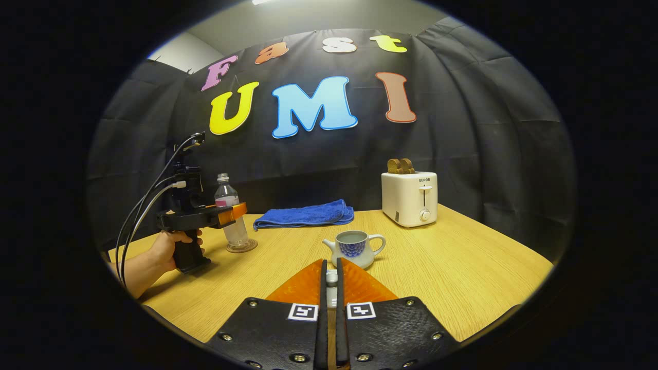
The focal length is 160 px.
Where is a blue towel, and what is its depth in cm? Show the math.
Location: (332, 214)
Opposite edges: (257, 218), (353, 211)
Apparent size = sqrt((353 - 257)^2 + (218 - 211)^2) = 96 px
Physical size ≈ 35.5 cm
Distance from the camera = focal length * physical size / apparent size = 160 * 35.5 / 96 = 59.2 cm
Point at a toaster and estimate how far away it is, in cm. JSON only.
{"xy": [409, 198], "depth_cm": 40.4}
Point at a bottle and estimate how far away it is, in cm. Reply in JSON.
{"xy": [227, 198], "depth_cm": 32.8}
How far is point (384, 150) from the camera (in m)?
0.62
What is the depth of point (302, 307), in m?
0.06
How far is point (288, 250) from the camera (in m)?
0.37
